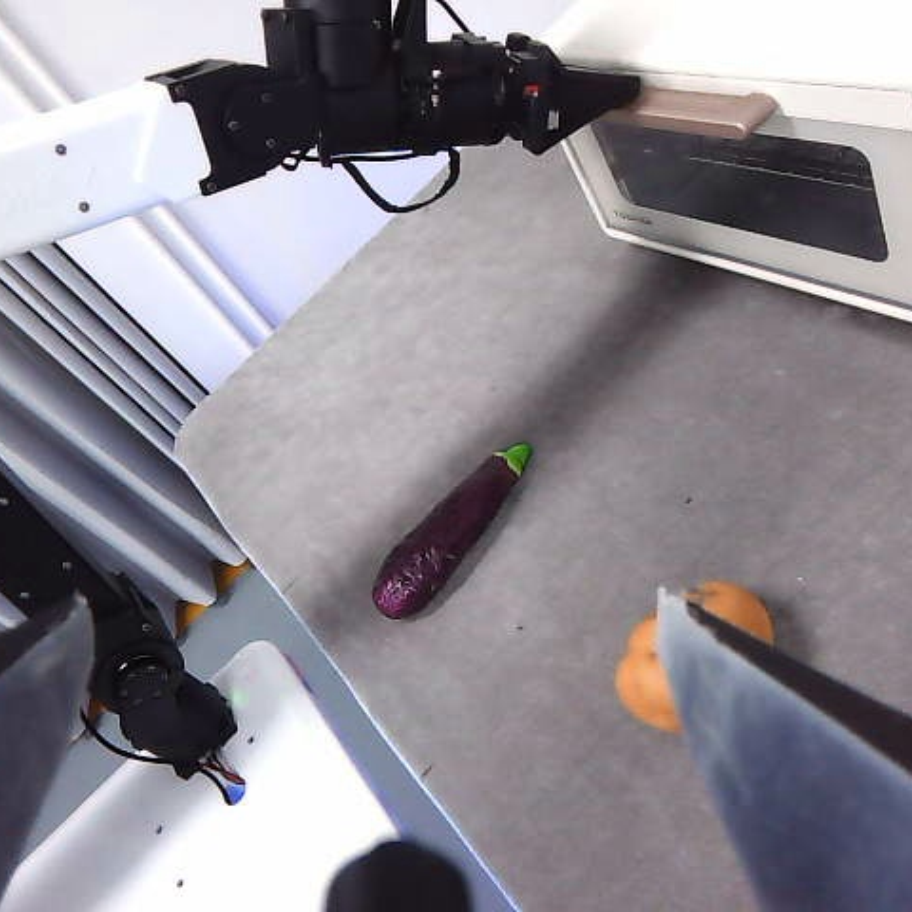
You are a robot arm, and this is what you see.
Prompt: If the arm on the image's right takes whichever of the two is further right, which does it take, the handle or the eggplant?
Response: the handle

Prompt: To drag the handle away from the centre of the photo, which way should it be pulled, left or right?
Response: right

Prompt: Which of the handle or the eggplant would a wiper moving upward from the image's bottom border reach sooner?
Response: the eggplant

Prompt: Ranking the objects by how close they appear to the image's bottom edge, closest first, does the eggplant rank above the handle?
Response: yes

